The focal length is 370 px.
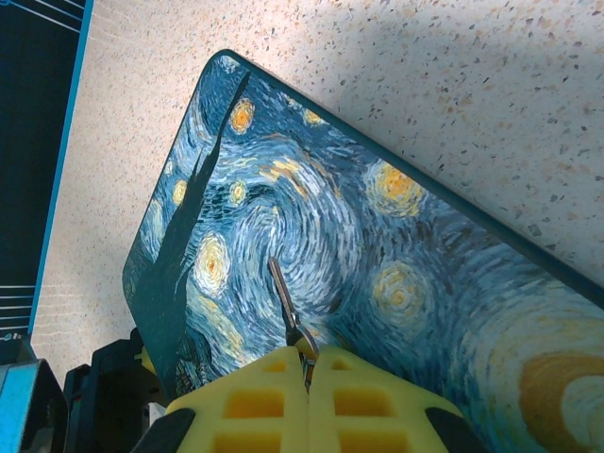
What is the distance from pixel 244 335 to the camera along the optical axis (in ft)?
0.410

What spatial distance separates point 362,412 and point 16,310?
2.459 ft

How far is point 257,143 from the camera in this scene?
127mm

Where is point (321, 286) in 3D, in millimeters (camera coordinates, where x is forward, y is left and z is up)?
(105, -5, -16)

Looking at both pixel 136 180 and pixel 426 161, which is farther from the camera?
pixel 136 180

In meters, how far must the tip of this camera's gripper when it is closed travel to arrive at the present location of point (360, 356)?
0.014

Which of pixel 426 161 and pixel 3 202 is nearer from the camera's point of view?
pixel 426 161

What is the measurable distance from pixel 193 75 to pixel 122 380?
23.9 cm

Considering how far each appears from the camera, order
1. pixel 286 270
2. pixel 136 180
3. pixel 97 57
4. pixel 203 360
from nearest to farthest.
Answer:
pixel 286 270
pixel 203 360
pixel 136 180
pixel 97 57

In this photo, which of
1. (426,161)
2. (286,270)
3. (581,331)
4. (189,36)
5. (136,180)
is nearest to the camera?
(581,331)

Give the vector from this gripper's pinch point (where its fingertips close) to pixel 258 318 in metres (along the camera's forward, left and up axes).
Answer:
(0.028, 0.016, 0.006)

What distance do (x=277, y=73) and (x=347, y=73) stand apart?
0.058 m

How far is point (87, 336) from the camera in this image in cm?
41.8

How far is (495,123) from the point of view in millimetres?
145

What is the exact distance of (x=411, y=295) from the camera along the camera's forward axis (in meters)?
0.087

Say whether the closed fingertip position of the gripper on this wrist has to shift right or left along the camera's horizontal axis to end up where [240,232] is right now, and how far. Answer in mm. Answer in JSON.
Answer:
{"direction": "left", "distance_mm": 24}

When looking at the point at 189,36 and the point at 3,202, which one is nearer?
the point at 189,36

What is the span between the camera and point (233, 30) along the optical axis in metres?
0.276

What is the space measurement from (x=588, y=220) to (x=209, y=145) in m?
0.138

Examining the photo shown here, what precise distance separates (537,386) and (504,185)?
0.296 ft

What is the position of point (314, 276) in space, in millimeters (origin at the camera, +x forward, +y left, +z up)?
(107, -3, -13)

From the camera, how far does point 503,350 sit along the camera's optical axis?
75 millimetres

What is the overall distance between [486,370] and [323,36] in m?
0.198

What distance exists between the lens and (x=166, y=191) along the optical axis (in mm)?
166

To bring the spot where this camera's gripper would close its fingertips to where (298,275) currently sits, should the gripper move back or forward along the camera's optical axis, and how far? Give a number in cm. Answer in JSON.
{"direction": "forward", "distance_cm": 1.8}

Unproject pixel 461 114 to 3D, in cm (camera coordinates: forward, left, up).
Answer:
(15.5, -6.6, 4.9)

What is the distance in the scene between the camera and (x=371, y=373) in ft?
0.249
